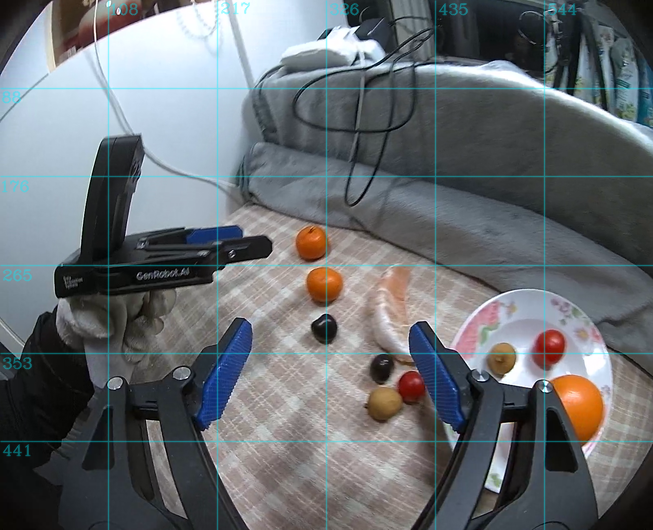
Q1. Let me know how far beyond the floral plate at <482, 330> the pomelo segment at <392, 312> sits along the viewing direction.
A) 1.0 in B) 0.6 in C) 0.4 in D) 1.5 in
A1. D

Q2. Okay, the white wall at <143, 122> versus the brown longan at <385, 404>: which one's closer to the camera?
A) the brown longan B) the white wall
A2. A

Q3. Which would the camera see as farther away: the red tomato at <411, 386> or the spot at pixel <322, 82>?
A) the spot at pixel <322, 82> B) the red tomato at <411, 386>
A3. A

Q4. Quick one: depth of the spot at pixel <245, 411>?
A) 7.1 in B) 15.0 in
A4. A

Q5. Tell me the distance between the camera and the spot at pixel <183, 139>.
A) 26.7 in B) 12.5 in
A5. B

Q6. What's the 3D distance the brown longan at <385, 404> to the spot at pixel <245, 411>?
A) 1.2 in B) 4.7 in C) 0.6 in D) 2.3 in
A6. B

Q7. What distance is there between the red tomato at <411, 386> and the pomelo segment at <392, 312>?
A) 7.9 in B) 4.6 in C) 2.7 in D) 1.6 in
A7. C

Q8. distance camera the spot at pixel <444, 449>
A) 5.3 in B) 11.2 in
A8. A

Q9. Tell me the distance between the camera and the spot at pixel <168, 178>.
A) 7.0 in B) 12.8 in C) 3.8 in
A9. B

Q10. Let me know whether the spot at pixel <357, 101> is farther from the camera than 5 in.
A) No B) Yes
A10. B

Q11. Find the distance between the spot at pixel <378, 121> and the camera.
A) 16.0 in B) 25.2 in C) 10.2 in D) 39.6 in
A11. C

